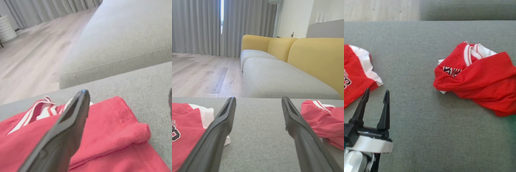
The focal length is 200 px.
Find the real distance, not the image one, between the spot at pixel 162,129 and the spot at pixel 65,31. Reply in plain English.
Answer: Roughly 2.46 m in a straight line.
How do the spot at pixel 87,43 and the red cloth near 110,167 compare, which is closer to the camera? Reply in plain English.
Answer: The red cloth near 110,167 is nearer.
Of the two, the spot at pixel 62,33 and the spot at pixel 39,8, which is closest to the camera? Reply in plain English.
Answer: I'd say the spot at pixel 62,33.
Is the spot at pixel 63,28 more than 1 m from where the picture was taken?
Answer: yes
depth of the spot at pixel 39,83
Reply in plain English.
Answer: Its depth is about 1.46 m.
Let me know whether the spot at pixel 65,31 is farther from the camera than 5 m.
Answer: no
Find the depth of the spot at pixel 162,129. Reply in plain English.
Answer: 0.20 m or so.
